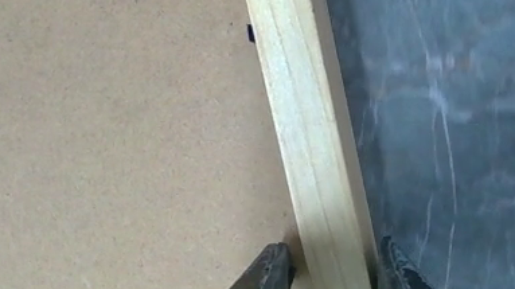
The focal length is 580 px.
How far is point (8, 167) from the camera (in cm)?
16.7
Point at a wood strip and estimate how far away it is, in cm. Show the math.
Location: (316, 131)
Edges: (277, 132), (347, 117)
Apparent span = √((347 − 277)² + (132 − 117)²) = 72 px
Physical span ≈ 1.7 cm
Depth = focal length × physical span ÷ apparent span = 580 × 1.7 ÷ 72 = 13.7 cm
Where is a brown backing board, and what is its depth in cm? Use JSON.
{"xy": [31, 194], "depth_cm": 16.8}
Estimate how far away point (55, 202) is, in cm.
16.7
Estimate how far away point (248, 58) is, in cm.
14.6
